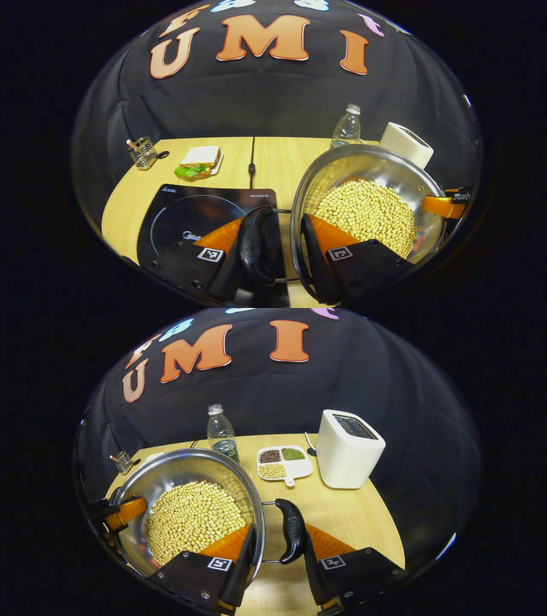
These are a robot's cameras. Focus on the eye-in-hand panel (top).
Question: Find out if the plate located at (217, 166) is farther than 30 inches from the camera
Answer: No.

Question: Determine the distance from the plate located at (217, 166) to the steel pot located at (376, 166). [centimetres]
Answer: Approx. 39.4 centimetres.

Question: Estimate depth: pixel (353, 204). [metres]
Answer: Approx. 0.179 metres.

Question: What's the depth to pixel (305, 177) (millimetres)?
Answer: Approx. 146 millimetres.

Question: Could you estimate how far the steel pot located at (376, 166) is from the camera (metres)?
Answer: Approx. 0.205 metres.

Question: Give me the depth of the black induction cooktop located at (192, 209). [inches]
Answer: Approx. 8.1 inches.

